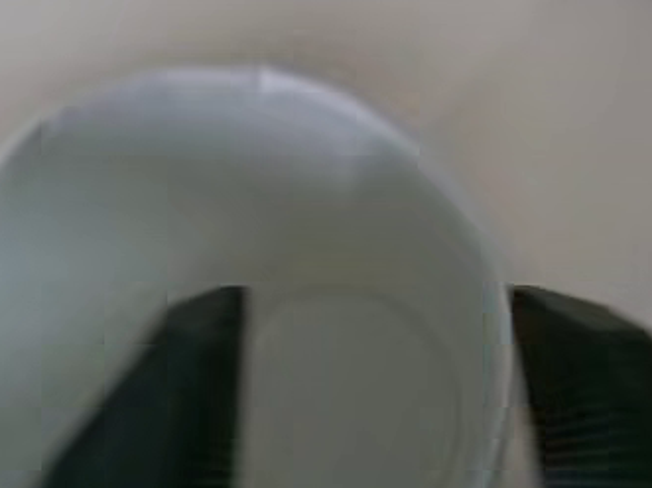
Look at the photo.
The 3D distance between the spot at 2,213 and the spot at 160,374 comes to 4.6cm.
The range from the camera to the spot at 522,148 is 16.7cm.
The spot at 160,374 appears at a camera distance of 7.2cm.
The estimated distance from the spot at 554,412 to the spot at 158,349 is 4.5cm.
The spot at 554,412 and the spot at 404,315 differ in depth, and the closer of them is the spot at 554,412.
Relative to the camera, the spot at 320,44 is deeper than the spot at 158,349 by 10.8cm.
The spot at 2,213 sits 10.4cm from the camera.
